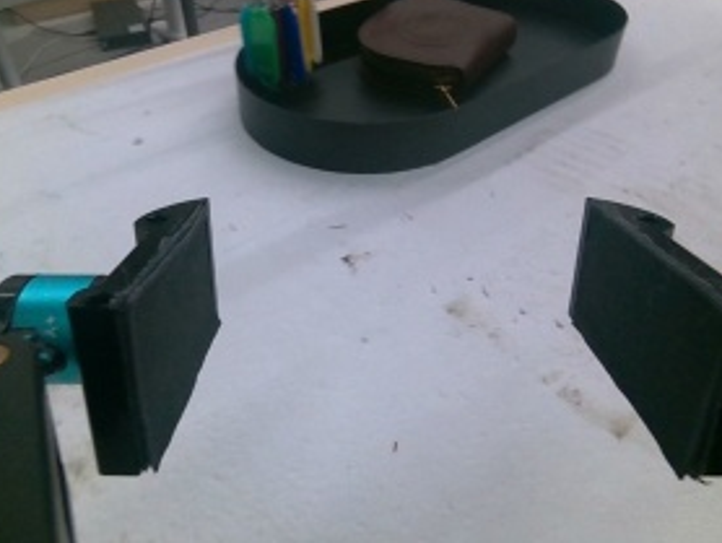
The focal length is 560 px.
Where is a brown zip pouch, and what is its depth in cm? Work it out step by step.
Position in the image: (435, 40)
Edge pixels: (359, 30), (496, 62)
Size in pixels = √((496 - 359)² + (62 - 30)²) = 141 px
Real size ≈ 9.3 cm
Distance = focal length × real size / size in pixels = 560 × 9.3 / 141 = 36.9 cm
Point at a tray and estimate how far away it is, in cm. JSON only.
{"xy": [336, 126], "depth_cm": 27.6}
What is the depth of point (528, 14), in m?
0.464
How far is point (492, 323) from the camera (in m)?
0.212
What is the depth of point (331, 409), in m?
0.183
